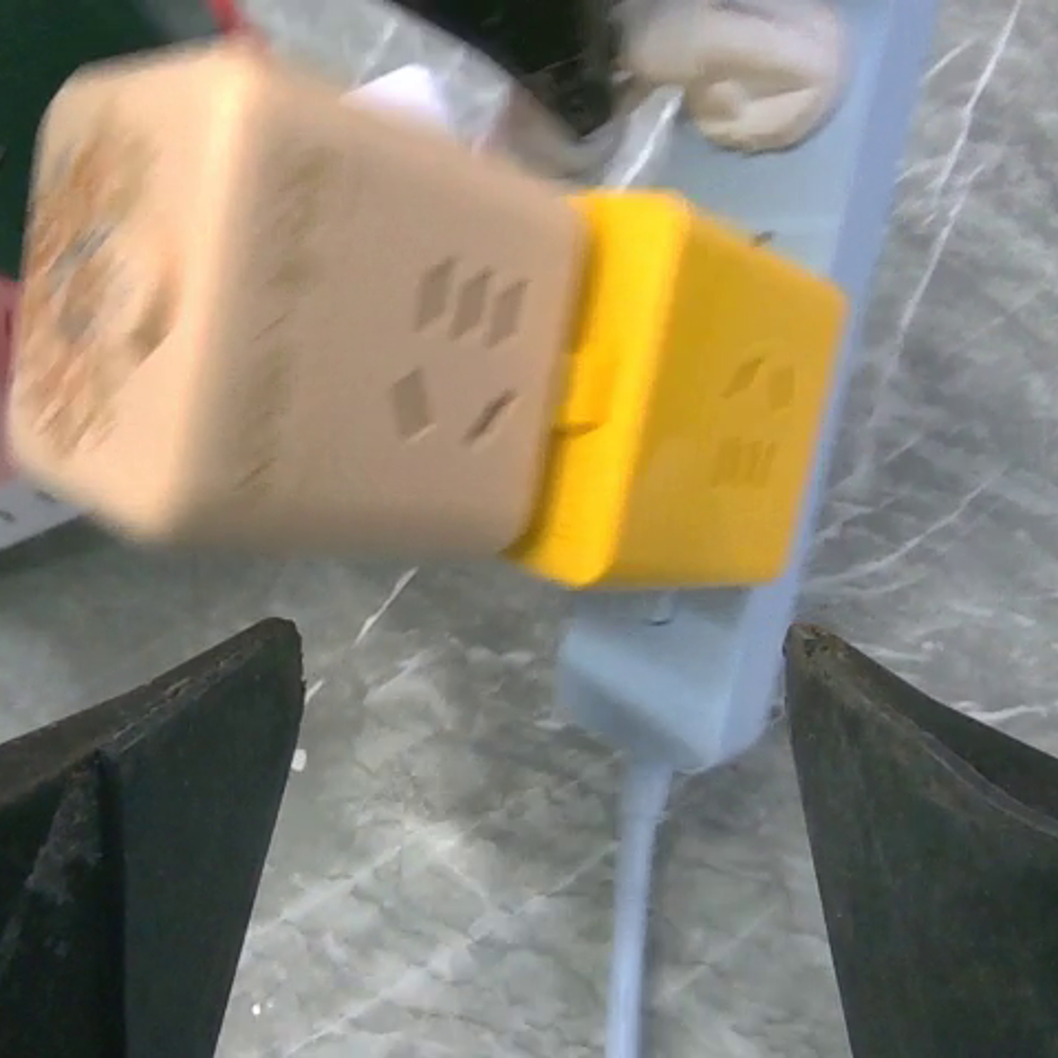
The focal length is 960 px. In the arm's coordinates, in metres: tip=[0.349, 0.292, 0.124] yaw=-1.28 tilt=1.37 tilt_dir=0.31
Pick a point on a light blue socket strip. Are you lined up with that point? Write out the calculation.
Light blue socket strip: at (666, 684)
Spot straight below the gripper: (604, 801)
Gap right in the picture ≈ 0.018 m
Gap up in the picture ≈ 0.008 m
Picture right, in the arm's axes = (cos(yaw), sin(yaw)) = (cos(-1.28), sin(-1.28)) = (0.287, -0.958)
Picture up, in the arm's axes = (-sin(yaw), cos(yaw)) = (0.958, 0.287)
Move = gap right · picture right + gap up · picture up = 0.018 · (0.287, -0.958) + 0.008 · (0.958, 0.287) = (0.013, -0.015) m
Goal = tip + move = (0.349, 0.292) + (0.013, -0.015) = (0.362, 0.277) m
Distance to move = √(0.013² + (-0.015)²) = 0.01985 m
Lined up (within 0.02 m)? 0.01985 < 0.02, so yes
